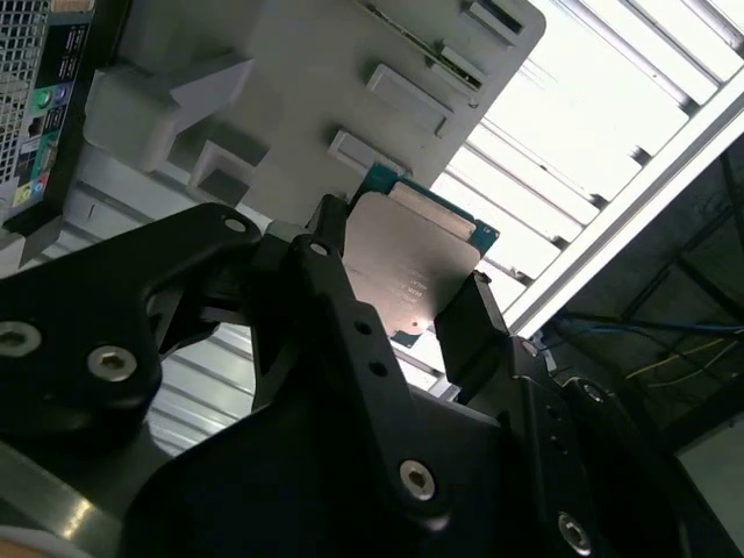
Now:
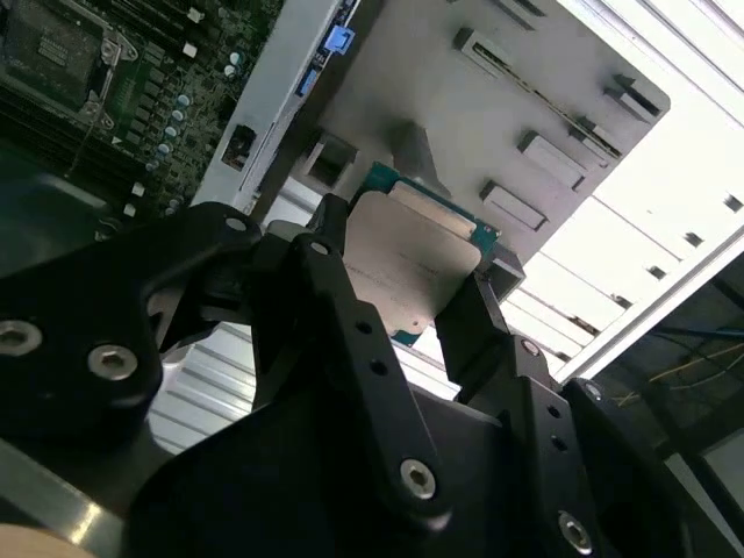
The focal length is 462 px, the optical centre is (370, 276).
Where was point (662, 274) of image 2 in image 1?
[564, 245]
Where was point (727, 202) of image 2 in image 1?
[634, 156]
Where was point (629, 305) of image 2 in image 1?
[530, 282]
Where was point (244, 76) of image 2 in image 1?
out of view
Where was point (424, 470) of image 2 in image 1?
on the gripper
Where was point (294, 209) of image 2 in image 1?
[117, 164]
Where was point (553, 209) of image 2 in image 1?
[420, 162]
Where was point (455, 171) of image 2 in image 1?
[293, 114]
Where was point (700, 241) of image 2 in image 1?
[606, 204]
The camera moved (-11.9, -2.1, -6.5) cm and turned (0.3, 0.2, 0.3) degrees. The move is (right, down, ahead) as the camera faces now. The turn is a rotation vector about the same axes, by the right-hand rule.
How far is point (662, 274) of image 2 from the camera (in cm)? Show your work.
In image 1: (564, 245)
Lens distortion: small
With the camera's turn undone = (564, 245) rotated by (-0.3, -0.2, -0.3) degrees = (562, 246)
Disparity in x = 562 - 662 = -100 px
Pixels from centre = 562 - 370 = 192 px
Depth = (focal length * move right - pixels from centre * move ahead) / disparity = (462 * (-11.9) - 192 * (-6.5)) / (-100) = (-5497.8 - (-1248)) / (-100) = -4249.8 / (-100) = 42.5 cm
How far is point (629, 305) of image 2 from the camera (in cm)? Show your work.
In image 1: (530, 282)
Lens distortion: small
With the camera's turn undone = (530, 282) rotated by (-0.3, -0.2, -0.3) degrees = (528, 284)
Disparity in x = 528 - 629 = -101 px
Pixels from centre = 528 - 370 = 158 px
Depth = (focal length * move right - pixels from centre * move ahead) / disparity = (462 * (-11.9) - 158 * (-6.5)) / (-101) = (-5497.8 - (-1027)) / (-101) = -4470.8 / (-101) = 44.3 cm
